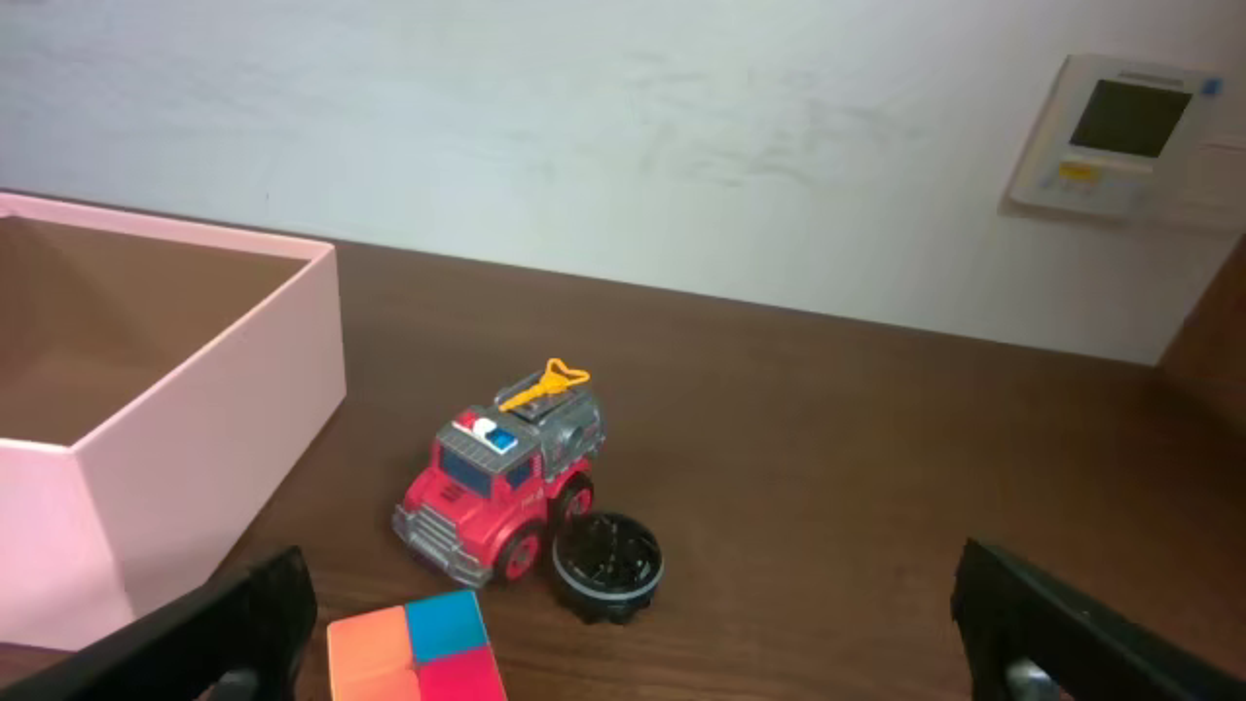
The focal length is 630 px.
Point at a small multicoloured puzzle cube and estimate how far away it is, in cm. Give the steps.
Location: (409, 651)
Edge pixels: (329, 645), (487, 645)
Span in the image = 487 - 329 = 158 px
Physical span ≈ 5.1 cm
Distance from the camera = focal length · physical span / span in the image = 630 · 5.1 / 158 = 20.3 cm
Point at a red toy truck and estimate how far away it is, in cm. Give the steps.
Location: (503, 483)
Edge pixels: (426, 557), (590, 393)
Span in the image = √((590 - 426)² + (557 - 393)²) = 232 px
Physical span ≈ 10.7 cm
Distance from the camera = focal length · physical span / span in the image = 630 · 10.7 / 232 = 29.1 cm
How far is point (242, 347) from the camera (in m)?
0.27
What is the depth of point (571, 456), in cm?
30.6
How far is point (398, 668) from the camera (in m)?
0.20
